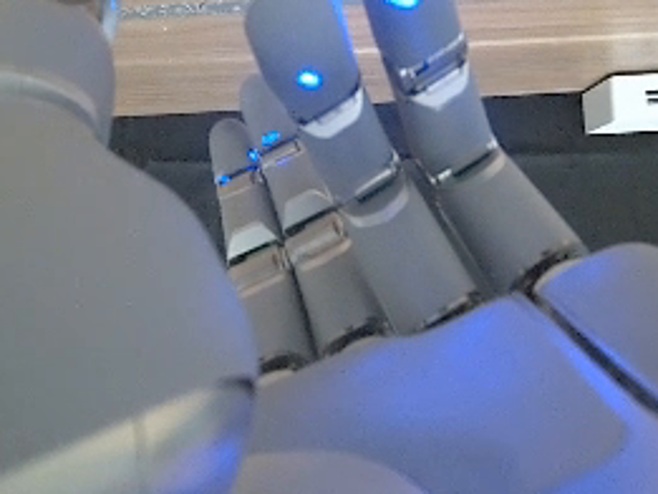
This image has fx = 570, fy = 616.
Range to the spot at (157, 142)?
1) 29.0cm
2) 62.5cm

2

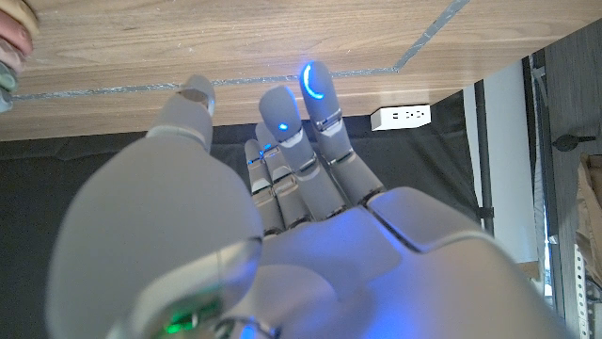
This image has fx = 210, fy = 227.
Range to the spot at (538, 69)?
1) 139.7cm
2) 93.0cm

1

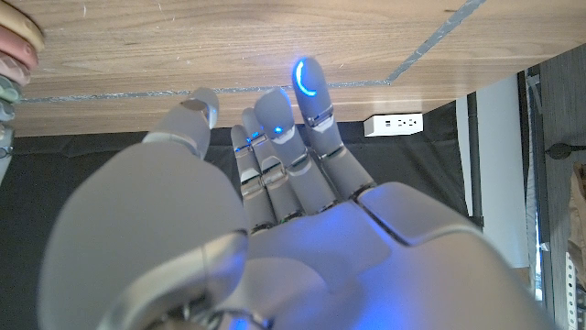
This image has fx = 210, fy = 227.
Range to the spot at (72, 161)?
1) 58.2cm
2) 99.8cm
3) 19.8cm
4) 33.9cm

1

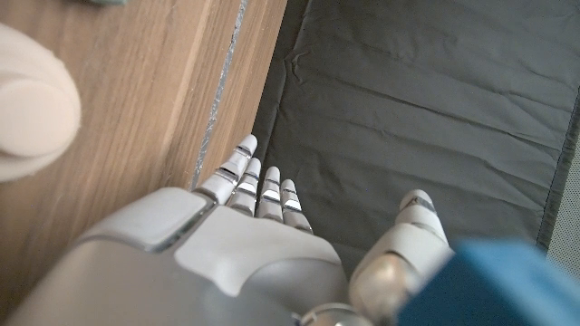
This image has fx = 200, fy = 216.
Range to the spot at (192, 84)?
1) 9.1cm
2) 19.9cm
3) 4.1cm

2

